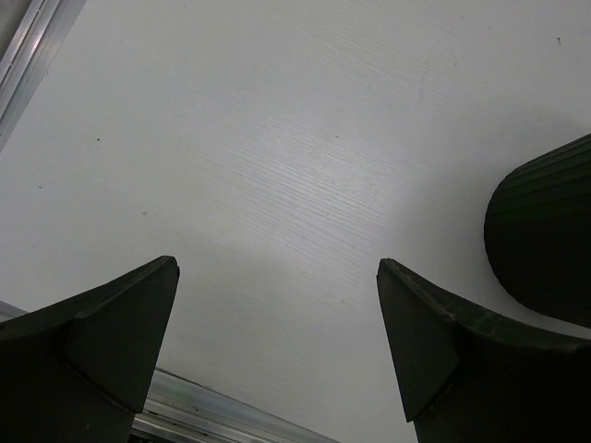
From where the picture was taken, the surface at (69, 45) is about 0.374 m away.
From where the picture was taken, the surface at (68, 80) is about 0.371 m away.
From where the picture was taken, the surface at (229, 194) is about 0.379 m away.
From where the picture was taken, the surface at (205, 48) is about 0.389 m away.
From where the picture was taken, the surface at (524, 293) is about 0.364 m away.
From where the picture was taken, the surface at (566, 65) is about 0.433 m away.
